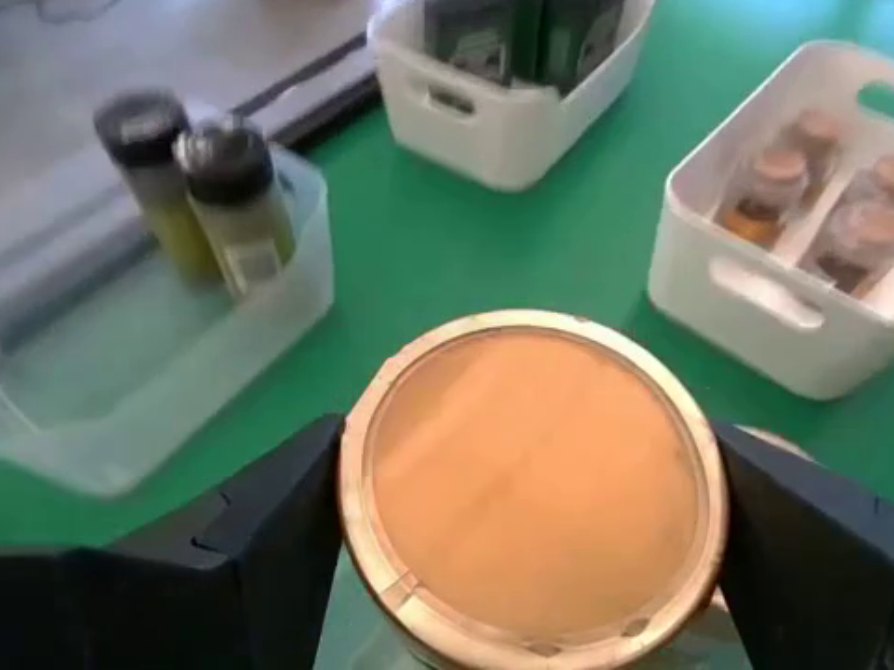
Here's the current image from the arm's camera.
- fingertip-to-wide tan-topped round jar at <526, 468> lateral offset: Right 0.002 m.
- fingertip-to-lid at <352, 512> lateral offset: Left 0.023 m.
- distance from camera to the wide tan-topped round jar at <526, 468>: 0.090 m.
